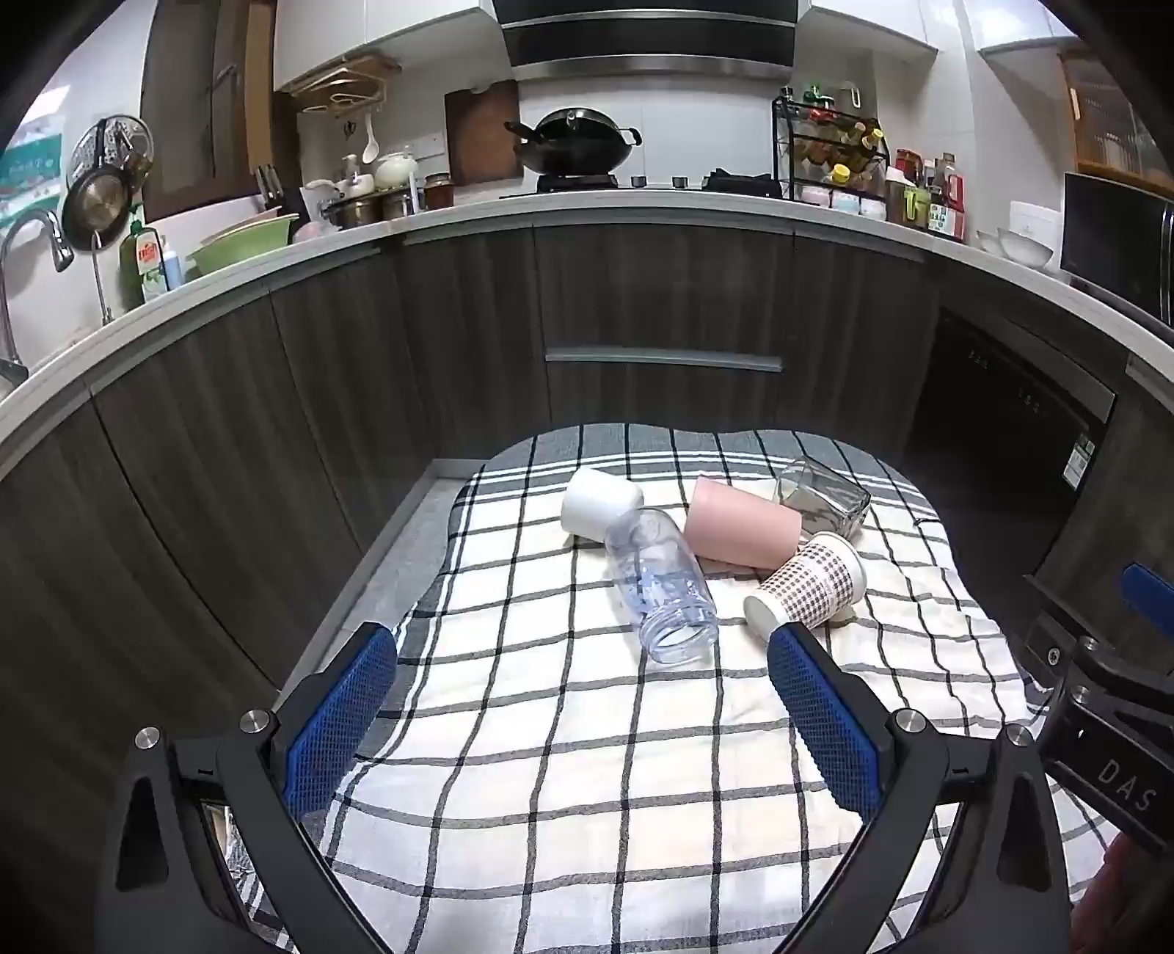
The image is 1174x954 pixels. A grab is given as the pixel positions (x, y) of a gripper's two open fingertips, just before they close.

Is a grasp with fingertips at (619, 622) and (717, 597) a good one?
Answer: Yes

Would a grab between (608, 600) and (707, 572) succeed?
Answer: Yes

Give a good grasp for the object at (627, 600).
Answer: [[606, 599], [708, 572]]

